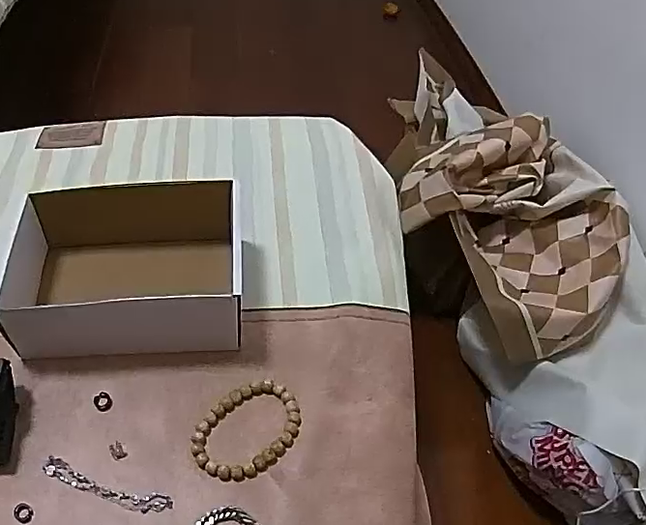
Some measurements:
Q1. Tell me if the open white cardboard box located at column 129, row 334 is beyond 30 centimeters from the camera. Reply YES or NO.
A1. YES

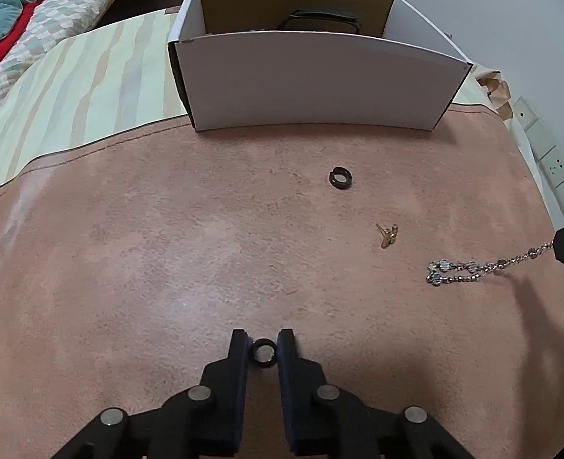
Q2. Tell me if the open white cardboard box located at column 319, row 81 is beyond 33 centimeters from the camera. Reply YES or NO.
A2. NO

